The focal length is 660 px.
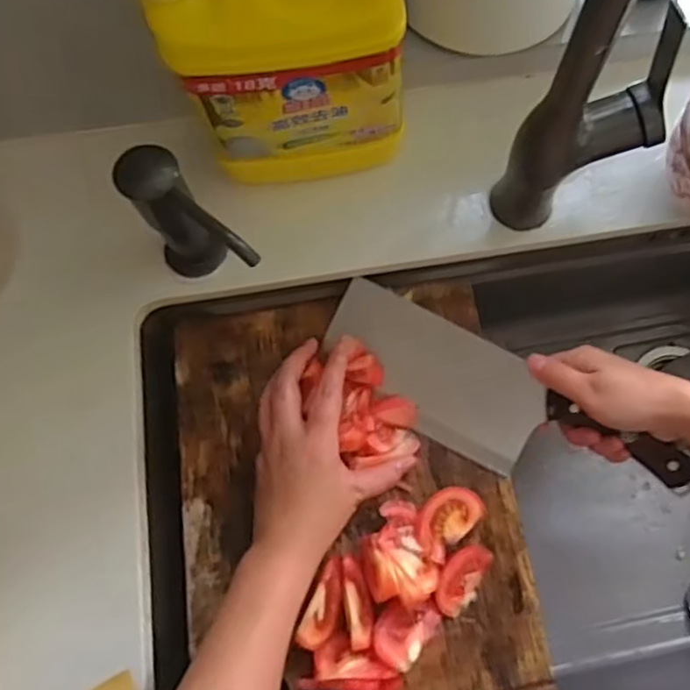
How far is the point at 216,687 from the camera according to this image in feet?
1.302

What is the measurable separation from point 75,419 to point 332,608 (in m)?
0.263

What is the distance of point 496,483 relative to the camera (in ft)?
1.690

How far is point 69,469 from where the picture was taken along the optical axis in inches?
23.10

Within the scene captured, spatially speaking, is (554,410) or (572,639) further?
(572,639)

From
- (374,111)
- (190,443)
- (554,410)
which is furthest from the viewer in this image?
(190,443)

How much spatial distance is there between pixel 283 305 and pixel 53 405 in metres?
0.203

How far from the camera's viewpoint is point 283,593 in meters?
0.446

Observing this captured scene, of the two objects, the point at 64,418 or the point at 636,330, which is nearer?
the point at 64,418

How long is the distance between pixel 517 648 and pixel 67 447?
386mm

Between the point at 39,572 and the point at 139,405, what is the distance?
16.9 centimetres

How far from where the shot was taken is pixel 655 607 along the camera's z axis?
0.644 metres

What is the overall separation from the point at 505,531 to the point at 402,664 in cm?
11.5

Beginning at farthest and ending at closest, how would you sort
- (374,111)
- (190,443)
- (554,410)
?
(190,443) > (554,410) > (374,111)

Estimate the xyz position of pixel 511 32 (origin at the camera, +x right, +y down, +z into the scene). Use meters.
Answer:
(0.128, -0.242, 0.473)

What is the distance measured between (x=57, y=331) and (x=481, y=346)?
0.350 meters

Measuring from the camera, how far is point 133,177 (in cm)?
41.4

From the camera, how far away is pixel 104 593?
1.862 feet

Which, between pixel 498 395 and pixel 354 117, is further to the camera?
pixel 498 395

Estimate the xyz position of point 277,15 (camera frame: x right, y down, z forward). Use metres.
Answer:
(-0.038, -0.187, 0.361)

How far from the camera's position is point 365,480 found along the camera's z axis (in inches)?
19.73

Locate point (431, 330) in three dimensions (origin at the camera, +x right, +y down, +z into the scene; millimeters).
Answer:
(70, -13, 517)

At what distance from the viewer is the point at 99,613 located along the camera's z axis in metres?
0.561
